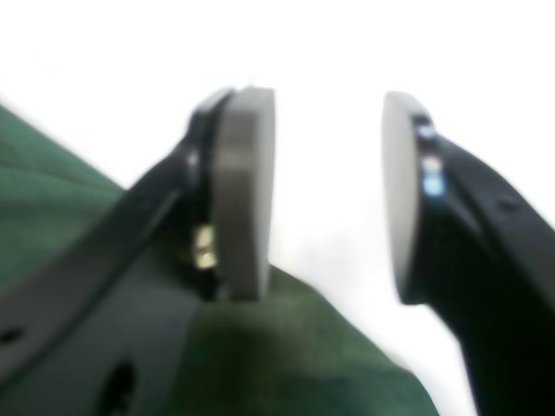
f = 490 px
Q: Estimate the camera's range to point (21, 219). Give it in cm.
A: 23.2 centimetres
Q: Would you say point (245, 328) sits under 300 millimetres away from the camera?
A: yep
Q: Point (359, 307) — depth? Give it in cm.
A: 24.3 centimetres
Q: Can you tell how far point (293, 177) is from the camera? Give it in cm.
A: 24.3 centimetres
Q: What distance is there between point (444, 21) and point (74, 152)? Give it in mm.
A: 199 millimetres
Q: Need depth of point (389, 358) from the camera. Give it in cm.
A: 24.2 centimetres
